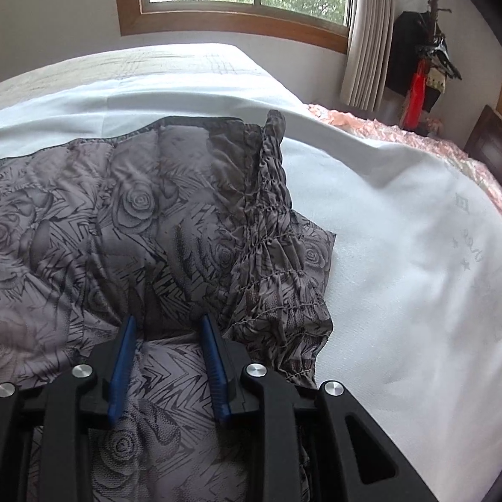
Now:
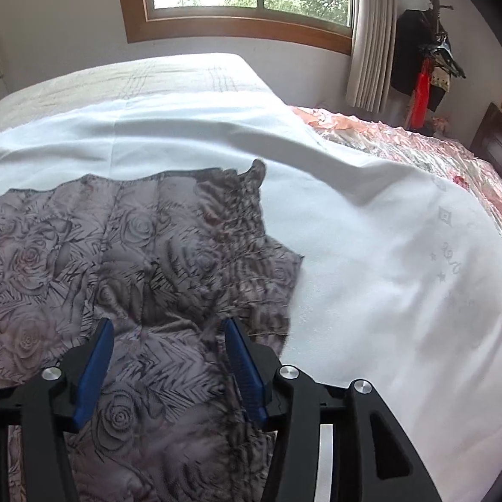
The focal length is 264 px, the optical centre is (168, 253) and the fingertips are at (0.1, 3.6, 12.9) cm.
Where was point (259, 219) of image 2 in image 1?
[282, 189]
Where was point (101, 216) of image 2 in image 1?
[89, 186]
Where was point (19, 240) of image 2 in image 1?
out of view
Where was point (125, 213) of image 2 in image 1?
[118, 183]
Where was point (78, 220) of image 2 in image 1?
[61, 192]
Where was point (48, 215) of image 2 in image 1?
[25, 184]
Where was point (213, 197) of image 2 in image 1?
[231, 159]
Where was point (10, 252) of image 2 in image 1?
out of view
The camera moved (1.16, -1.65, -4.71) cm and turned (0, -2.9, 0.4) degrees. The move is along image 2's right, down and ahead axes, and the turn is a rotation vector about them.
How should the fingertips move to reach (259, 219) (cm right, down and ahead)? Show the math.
In image 1: (282, 189)
Lens distortion: too large to triangulate
Depth ≈ 17.7 cm
Right of the camera ≈ 6.4 cm
Down from the camera ≈ -2.4 cm
Offset = (right, down, depth) - fingertips = (6.4, -2.4, 17.7) - (0.1, 3.6, 12.9) = (6.3, -6.0, 4.8) cm
Between the fingers? no
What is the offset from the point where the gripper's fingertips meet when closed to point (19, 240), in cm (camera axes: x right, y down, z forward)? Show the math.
In image 1: out of view, so can't triangulate
Depth ≈ 18.8 cm
Right of the camera ≈ -12.0 cm
Down from the camera ≈ -1.0 cm
Offset = (right, down, depth) - fingertips = (-12.0, -1.0, 18.8) - (0.1, 3.6, 12.9) = (-12.1, -4.6, 5.9) cm
Between the fingers? no
